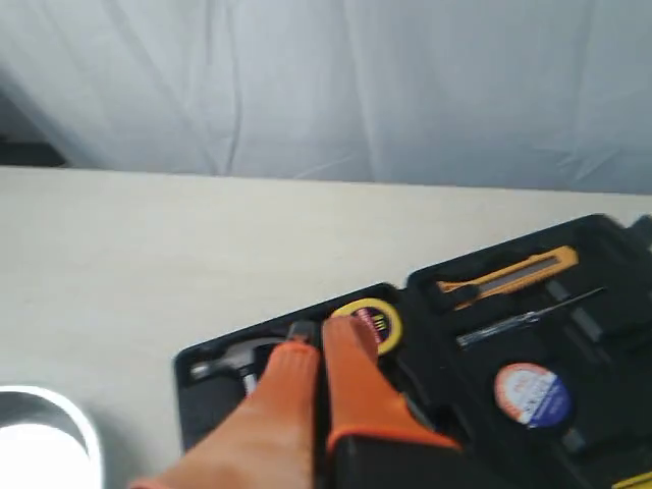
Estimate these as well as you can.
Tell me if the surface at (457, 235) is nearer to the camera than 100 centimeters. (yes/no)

yes

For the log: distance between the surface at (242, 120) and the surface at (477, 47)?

34.3 centimeters

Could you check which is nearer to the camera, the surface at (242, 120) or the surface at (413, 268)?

the surface at (413, 268)

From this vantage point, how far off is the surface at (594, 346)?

41.3 centimeters

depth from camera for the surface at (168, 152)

83.0 centimeters

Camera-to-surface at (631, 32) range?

50.3 centimeters

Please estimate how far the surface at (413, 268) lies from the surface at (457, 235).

6.7 centimeters

